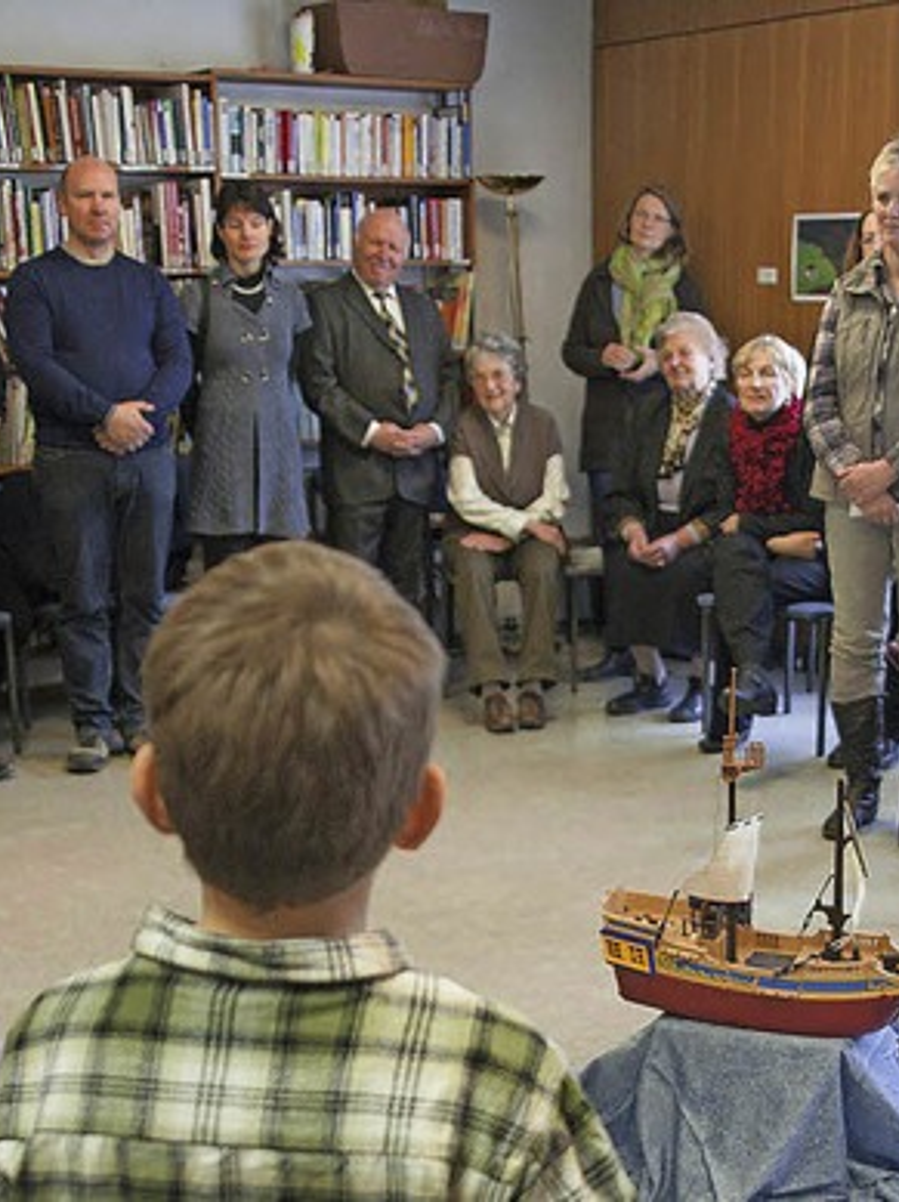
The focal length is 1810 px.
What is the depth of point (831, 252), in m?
6.44
